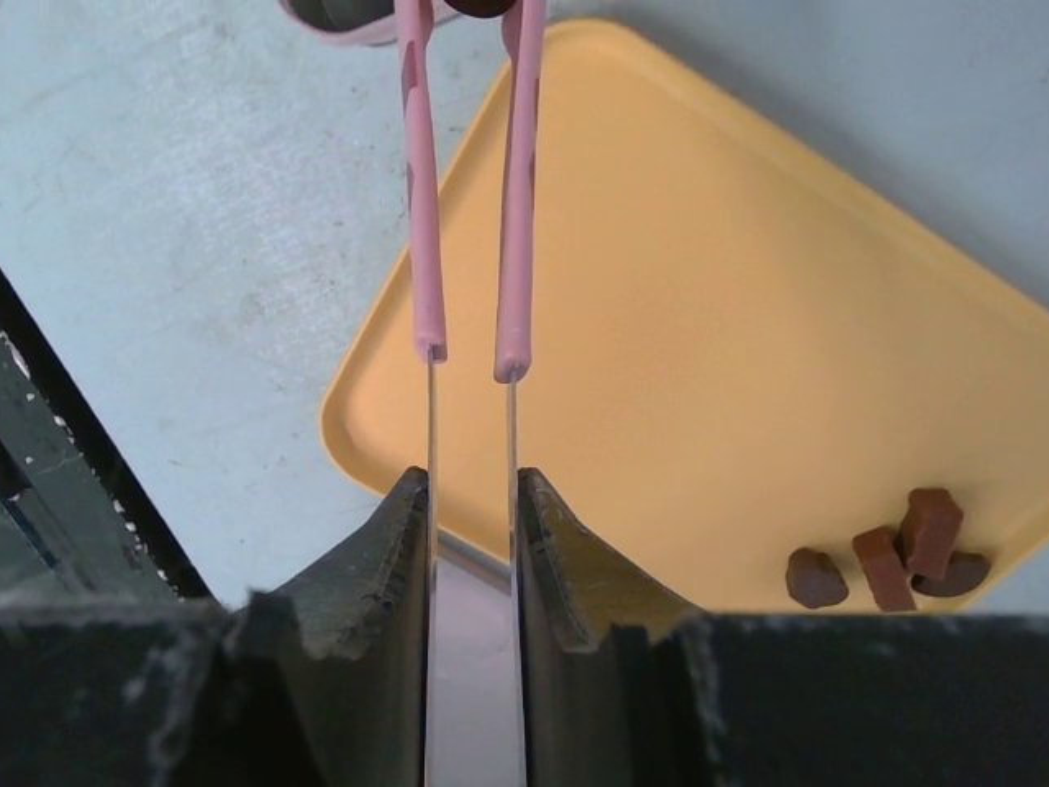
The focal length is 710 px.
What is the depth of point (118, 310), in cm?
32.4
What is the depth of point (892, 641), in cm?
3.3
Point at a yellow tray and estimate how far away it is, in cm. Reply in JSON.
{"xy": [795, 368], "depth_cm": 30.0}
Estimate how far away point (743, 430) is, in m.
0.315
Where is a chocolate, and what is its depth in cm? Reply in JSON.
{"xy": [815, 581], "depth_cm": 32.8}
